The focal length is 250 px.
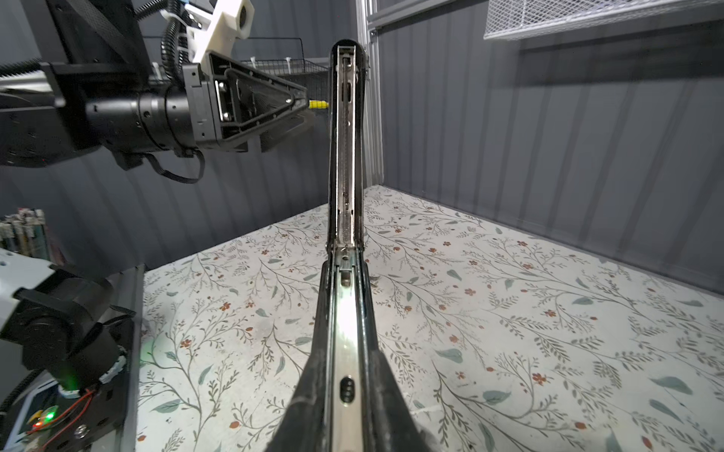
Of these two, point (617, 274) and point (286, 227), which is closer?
point (617, 274)

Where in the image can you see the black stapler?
(347, 304)

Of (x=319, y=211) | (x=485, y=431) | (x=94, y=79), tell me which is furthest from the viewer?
(x=319, y=211)

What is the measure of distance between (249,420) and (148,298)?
355 mm

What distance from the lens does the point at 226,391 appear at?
0.323 meters

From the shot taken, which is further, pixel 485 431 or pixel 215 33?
pixel 485 431

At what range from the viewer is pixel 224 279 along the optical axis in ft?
1.726

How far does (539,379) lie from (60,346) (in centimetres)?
55.0

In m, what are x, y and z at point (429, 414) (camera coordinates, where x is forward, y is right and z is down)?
(0.276, 0.088, 0.199)

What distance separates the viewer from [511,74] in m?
0.522

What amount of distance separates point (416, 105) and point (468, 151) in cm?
20.3

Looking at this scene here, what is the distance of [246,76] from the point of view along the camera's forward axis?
202mm

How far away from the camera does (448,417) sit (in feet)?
0.893

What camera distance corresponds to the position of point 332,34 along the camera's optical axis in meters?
0.724

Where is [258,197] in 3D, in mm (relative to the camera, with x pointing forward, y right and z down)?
(731, -260, -59)

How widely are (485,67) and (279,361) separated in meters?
0.667

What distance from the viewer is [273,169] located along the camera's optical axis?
0.734 metres

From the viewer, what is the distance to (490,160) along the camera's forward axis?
611mm
